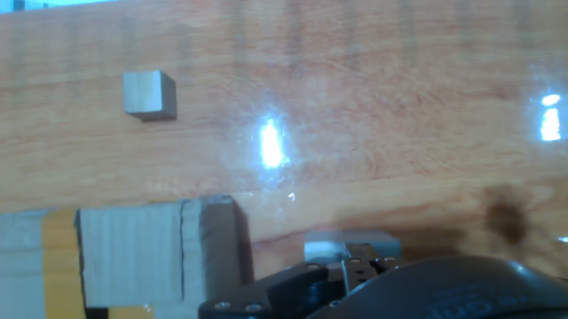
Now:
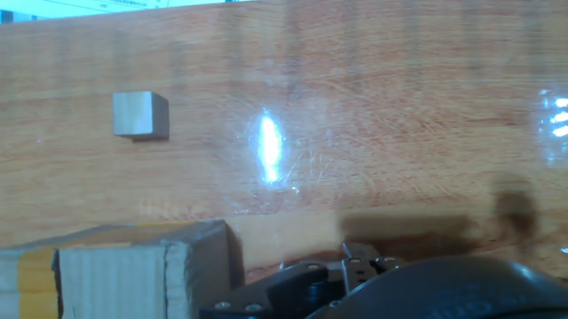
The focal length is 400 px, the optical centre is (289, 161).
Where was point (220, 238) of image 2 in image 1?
[228, 209]
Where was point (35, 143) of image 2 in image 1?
[47, 125]
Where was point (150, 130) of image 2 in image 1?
[160, 108]
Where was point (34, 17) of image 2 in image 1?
[45, 5]
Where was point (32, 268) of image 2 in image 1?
[54, 225]
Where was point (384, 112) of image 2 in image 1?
[382, 88]
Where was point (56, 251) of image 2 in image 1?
[77, 210]
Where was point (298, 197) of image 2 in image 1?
[301, 171]
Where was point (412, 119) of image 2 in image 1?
[409, 94]
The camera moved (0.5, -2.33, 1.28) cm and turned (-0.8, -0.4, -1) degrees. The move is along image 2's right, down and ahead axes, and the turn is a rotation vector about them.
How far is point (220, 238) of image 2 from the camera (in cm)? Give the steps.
In image 1: (228, 209)
Lens distortion: small
With the camera's turn undone = (228, 209) rotated by (0.8, 0.4, 1) degrees = (230, 202)
Parallax in y = 202 − 238 = -36 px
Pixels from centre = 202 − 161 = 41 px
Depth = (focal length × move down − pixels from centre × move ahead) ÷ parallax = (400 × (-2.33) − 41 × 1.28) ÷ (-36) = (-932 − 52.48) ÷ (-36) = -984.48 ÷ (-36) = 27.3 cm
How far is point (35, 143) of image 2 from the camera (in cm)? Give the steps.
In image 1: (47, 125)
Lens distortion: small
With the camera's turn undone = (47, 125) rotated by (0.8, 0.4, 1) degrees = (51, 115)
Parallax in y = 115 − 143 = -28 px
Pixels from centre = 115 − 161 = -46 px
Depth = (focal length × move down − pixels from centre × move ahead) ÷ parallax = (400 × (-2.33) − (-46) × 1.28) ÷ (-28) = (-932 − (-58.88)) ÷ (-28) = -873.12 ÷ (-28) = 31.2 cm
